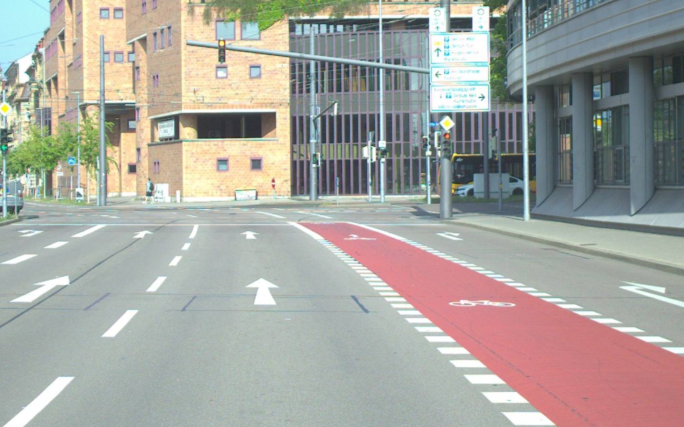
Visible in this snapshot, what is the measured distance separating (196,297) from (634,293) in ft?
20.0

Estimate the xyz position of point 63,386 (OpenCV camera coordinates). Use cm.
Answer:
(-198, 123, 1103)

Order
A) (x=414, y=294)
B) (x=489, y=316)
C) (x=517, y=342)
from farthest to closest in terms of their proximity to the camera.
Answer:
(x=414, y=294) > (x=489, y=316) > (x=517, y=342)

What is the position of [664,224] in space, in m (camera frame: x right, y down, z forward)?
(7.67, 0.26, 37.18)

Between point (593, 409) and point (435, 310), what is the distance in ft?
25.4

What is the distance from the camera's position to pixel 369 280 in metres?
23.2

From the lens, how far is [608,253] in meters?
31.6

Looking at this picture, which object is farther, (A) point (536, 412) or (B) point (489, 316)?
(B) point (489, 316)

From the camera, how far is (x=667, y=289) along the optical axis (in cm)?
2233

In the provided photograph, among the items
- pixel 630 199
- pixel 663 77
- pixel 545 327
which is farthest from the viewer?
pixel 630 199

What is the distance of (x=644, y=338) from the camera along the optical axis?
49.5ft

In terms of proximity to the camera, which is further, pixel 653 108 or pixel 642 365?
pixel 653 108

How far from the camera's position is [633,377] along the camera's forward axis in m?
12.0

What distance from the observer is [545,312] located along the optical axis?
1819 centimetres

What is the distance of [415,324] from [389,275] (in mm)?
8335

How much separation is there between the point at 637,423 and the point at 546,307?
9.09 meters

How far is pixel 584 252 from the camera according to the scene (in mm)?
32160

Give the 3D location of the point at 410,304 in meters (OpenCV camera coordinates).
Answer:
(0.84, 1.11, 18.97)

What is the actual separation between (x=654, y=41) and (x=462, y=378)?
86.7 ft

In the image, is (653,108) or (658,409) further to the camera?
(653,108)

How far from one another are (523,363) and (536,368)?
0.37m

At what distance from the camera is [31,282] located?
21589 millimetres

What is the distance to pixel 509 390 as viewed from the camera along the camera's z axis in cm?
1129
